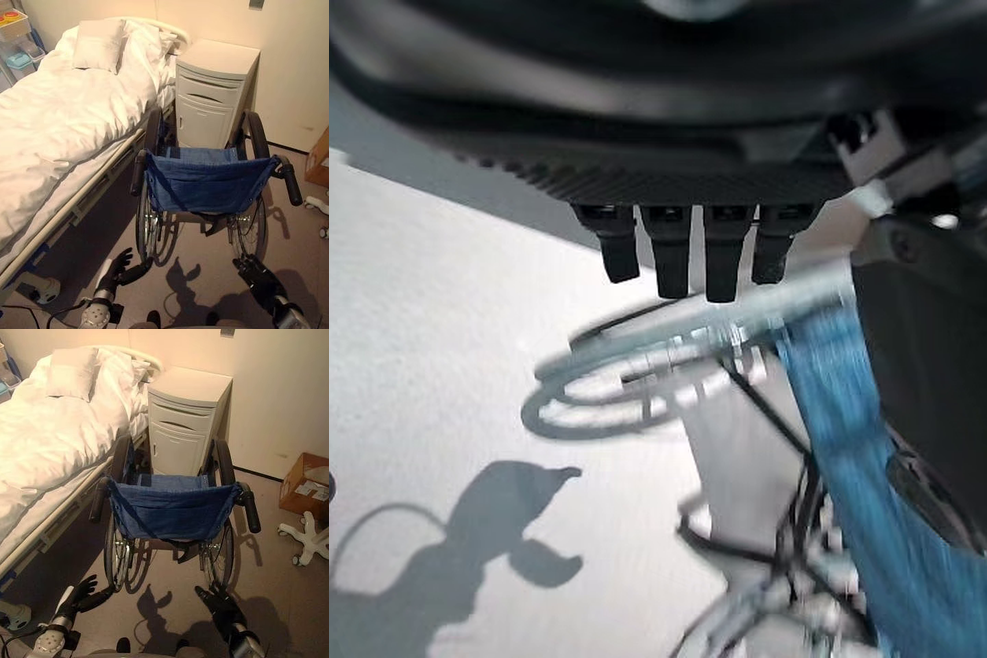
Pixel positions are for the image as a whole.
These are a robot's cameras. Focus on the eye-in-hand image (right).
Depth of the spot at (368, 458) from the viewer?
Approx. 566 millimeters.

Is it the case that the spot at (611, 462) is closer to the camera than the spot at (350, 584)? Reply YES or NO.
NO.

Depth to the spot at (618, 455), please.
Approx. 763 millimeters.

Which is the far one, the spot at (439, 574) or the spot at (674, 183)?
The spot at (439, 574).

